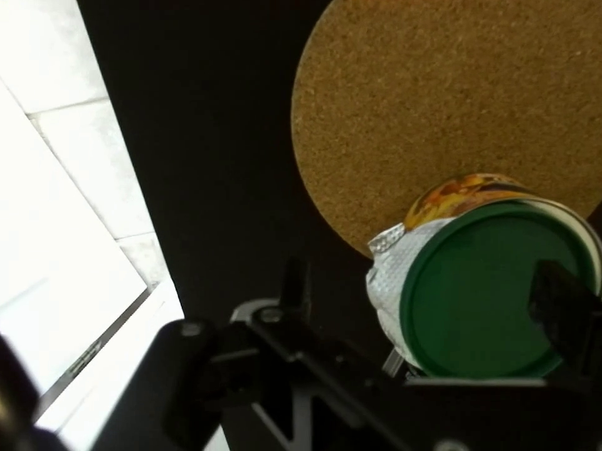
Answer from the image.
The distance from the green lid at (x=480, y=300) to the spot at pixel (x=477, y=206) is 4.1 centimetres.
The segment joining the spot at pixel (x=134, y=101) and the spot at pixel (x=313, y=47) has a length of 10.2 centimetres.
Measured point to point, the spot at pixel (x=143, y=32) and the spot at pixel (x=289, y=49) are 7.6 centimetres apart.
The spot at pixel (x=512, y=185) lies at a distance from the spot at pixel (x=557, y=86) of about 6.4 centimetres.
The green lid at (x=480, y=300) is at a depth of 19.5 centimetres.
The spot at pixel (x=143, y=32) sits 24.7 centimetres from the camera.
